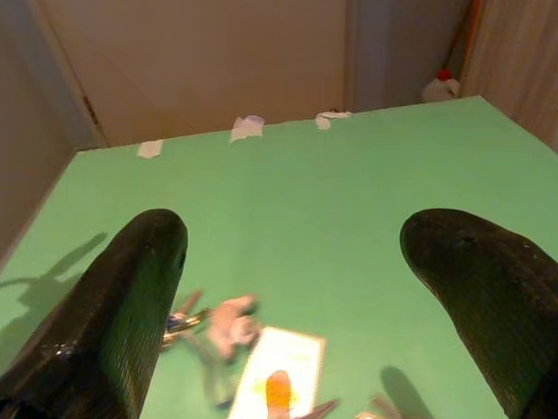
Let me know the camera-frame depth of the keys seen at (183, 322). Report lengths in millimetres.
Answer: About 297 millimetres.
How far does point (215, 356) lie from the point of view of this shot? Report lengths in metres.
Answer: Roughly 0.279 metres.
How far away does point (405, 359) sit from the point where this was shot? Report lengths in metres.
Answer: Roughly 0.269 metres.
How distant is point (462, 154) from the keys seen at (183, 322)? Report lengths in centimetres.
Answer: The distance is about 35.8 centimetres.
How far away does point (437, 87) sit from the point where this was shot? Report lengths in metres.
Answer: 1.049 metres from the camera.
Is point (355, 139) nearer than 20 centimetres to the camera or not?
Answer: No
